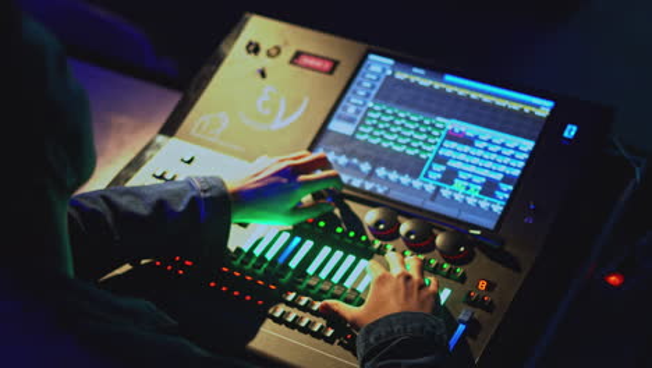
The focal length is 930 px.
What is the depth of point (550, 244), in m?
1.361
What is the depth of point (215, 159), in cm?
152.8
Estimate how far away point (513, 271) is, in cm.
132.1
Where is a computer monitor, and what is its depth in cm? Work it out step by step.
Location: (433, 140)
Opposite edges: (328, 120), (528, 156)
Apparent span = √((528 - 328)² + (156 - 120)²) = 203 px
True span ≈ 32.0 cm
Depth = focal length × true span / apparent span = 930 × 32.0 / 203 = 146.6 cm
